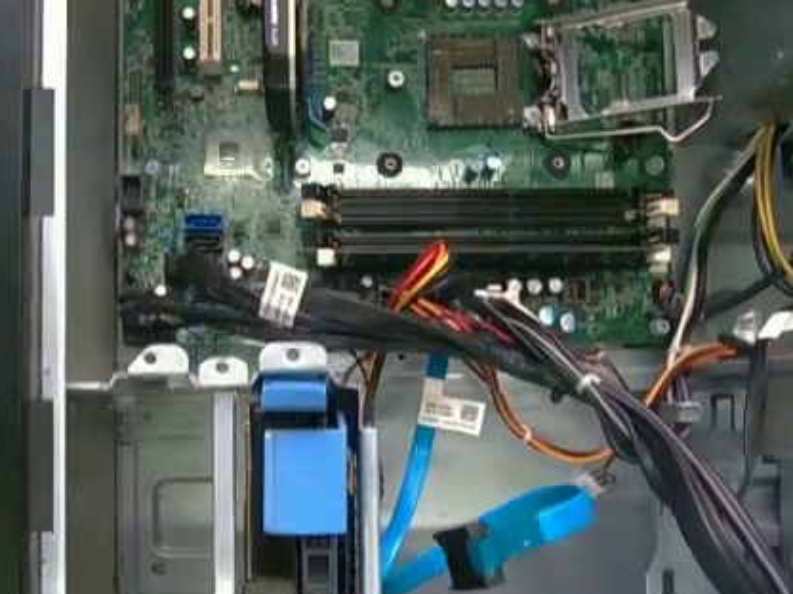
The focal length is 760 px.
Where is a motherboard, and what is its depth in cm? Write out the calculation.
Location: (340, 69)
Edges: (122, 125), (647, 125)
Span in pixels = 647 - 122 = 525 px
True span ≈ 22.9 cm
Distance from the camera = focal length × true span / span in pixels = 760 × 22.9 / 525 = 33.2 cm
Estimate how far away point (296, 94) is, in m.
0.28
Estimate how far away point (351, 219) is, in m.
0.32
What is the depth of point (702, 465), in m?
0.25
